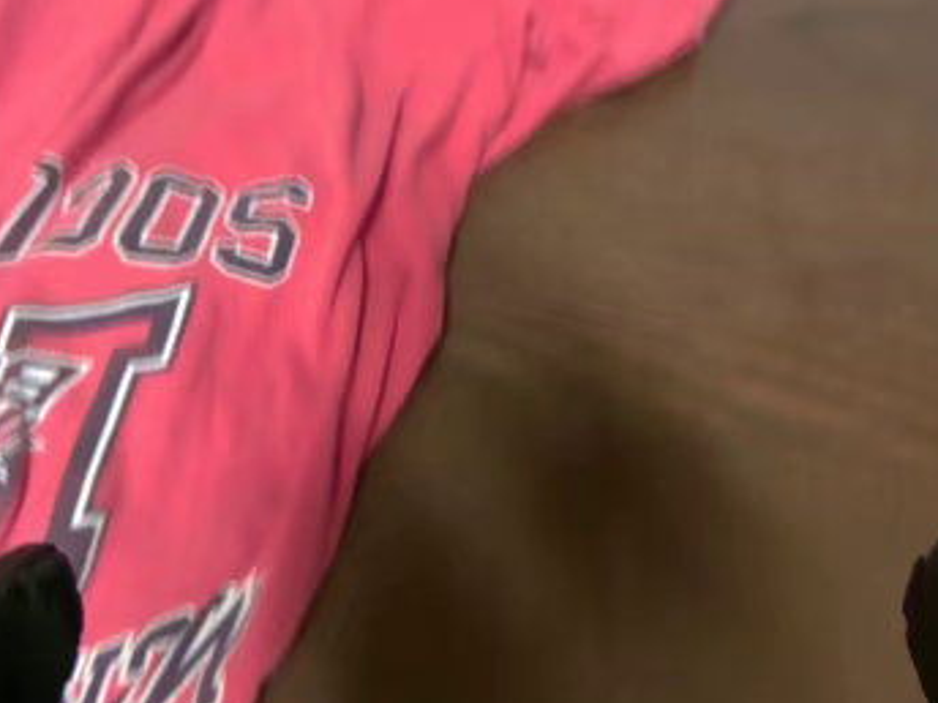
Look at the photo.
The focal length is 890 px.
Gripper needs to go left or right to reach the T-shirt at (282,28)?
left
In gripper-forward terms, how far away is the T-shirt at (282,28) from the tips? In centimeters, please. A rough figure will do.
34
